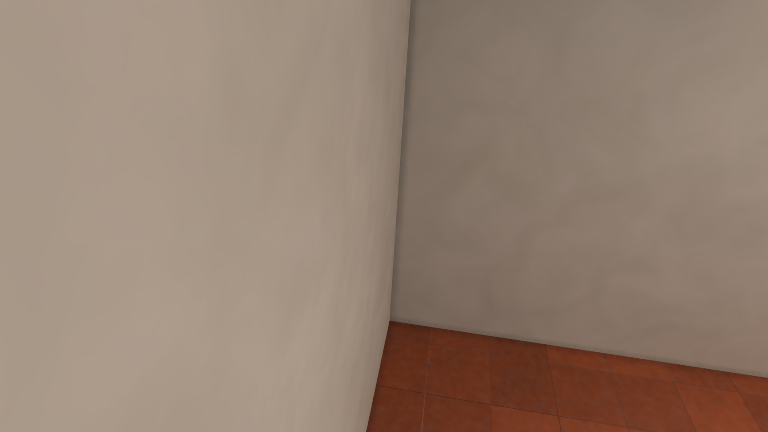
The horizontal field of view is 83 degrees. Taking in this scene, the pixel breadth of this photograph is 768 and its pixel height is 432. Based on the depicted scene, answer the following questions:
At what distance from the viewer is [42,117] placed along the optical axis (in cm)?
22.6

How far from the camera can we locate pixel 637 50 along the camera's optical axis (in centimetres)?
174.2

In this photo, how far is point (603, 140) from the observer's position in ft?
6.40

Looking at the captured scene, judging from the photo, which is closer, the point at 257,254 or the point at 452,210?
the point at 257,254

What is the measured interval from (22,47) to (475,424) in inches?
92.82

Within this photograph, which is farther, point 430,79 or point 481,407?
point 481,407

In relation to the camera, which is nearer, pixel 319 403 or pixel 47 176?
pixel 47 176

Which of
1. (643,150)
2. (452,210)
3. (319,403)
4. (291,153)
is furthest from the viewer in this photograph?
(452,210)

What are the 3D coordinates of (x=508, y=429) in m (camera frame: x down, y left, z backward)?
(1.058, -0.617, -2.172)

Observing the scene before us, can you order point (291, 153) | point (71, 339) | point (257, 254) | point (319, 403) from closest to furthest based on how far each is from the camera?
point (71, 339) < point (257, 254) < point (291, 153) < point (319, 403)

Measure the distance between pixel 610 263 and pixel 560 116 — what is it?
866 mm

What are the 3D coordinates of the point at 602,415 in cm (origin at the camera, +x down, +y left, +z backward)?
(102.8, -112.5, -225.8)

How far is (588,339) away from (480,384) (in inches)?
28.54

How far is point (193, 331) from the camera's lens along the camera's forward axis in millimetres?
402

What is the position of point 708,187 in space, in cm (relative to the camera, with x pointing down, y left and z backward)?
(-12.9, -146.9, -198.4)

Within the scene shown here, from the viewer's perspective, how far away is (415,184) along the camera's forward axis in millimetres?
2220

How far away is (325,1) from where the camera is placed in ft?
2.20

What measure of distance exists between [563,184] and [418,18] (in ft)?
3.33

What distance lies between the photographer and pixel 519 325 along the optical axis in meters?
2.60

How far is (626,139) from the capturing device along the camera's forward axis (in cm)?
193.1

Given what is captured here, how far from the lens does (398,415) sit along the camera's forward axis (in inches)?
87.05

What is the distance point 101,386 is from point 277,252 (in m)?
0.31

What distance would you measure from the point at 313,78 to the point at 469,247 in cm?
183.9
